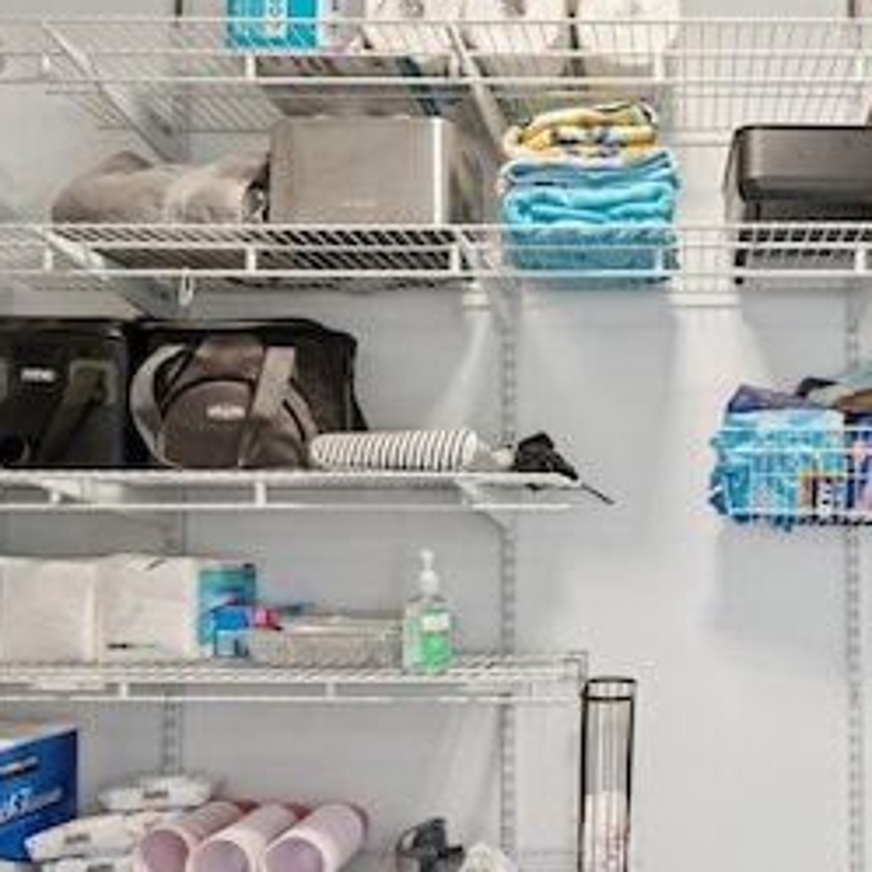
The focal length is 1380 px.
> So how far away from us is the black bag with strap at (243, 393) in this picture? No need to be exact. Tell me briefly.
The camera is 1.9 metres from the black bag with strap at (243, 393).
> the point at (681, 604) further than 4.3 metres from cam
No.
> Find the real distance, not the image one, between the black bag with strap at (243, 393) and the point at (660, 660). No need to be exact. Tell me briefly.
Straight line: 0.7 metres.
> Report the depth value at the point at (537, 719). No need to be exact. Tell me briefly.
Close to 2.1 metres.
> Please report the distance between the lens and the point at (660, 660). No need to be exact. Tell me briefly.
It's roughly 2.1 metres from the lens.
